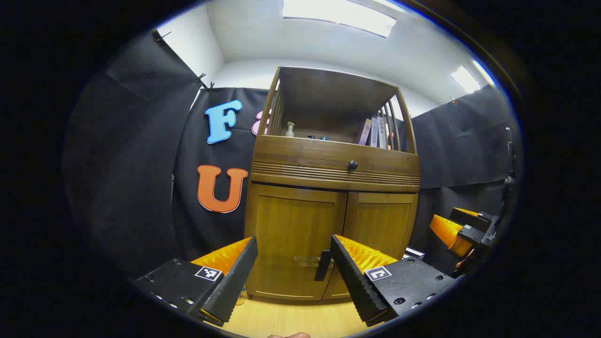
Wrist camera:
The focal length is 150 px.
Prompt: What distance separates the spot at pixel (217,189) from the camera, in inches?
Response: 28.9

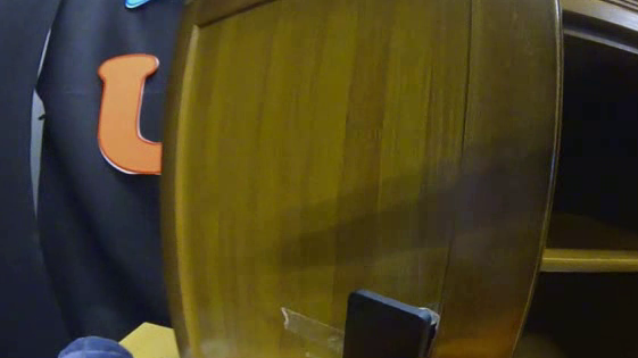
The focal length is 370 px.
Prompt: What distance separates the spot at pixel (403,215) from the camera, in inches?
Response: 5.8

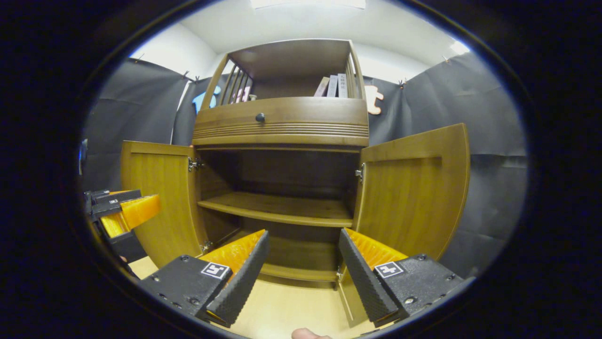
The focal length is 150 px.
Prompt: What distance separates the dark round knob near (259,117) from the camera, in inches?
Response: 14.1

